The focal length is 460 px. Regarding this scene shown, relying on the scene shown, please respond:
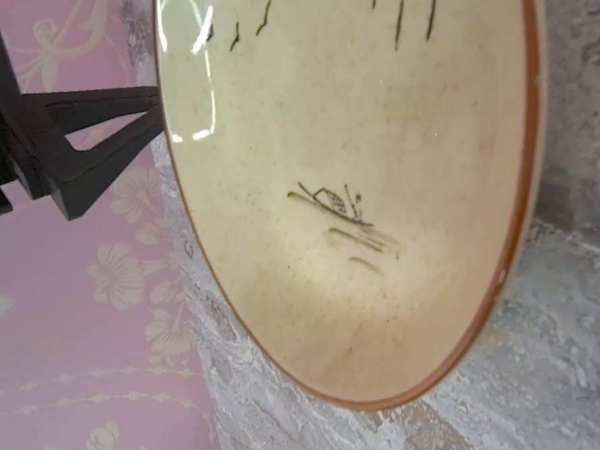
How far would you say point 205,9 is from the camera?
0.642ft

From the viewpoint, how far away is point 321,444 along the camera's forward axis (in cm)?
23.4

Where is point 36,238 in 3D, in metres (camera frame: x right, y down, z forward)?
(-0.187, 0.011, 0.379)

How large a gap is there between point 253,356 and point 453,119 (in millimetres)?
200

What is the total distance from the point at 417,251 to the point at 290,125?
7.5 cm

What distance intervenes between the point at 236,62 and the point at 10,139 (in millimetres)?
103

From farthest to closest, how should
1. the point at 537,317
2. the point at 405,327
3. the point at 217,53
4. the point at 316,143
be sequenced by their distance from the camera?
the point at 217,53 > the point at 316,143 > the point at 405,327 > the point at 537,317

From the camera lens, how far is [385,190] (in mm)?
148

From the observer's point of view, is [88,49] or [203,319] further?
[88,49]

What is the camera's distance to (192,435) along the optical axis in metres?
0.435

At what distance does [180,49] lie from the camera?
0.671 feet

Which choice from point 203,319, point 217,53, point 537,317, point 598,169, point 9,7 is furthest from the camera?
point 9,7

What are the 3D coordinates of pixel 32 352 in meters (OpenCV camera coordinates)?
(-0.189, 0.089, 0.375)

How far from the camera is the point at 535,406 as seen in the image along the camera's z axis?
0.123 m

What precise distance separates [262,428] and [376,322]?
16.7cm

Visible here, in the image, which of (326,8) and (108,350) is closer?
(326,8)

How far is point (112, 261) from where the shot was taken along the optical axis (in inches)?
15.93

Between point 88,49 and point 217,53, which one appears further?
point 88,49

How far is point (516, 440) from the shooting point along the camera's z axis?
13.1cm

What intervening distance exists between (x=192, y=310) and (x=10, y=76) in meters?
0.204

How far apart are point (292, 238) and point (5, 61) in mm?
108

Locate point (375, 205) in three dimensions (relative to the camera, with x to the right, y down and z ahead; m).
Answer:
(0.027, -0.006, 0.153)

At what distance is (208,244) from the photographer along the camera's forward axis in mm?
213
